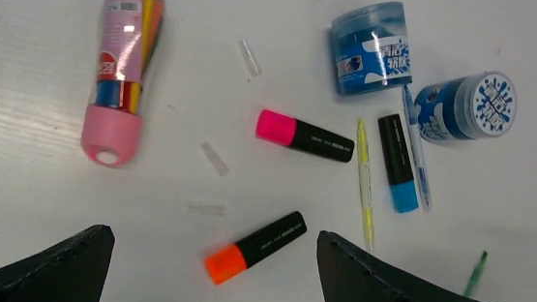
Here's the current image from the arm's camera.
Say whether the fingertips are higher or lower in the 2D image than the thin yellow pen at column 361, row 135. lower
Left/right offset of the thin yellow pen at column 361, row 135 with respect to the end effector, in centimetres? right: 14.2
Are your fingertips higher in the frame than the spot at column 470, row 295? yes
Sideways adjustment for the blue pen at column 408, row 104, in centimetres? right: 19.9
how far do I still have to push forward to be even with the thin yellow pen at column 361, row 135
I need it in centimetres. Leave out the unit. 21.5
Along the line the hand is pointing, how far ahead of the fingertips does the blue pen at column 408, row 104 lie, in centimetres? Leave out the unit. 25.4
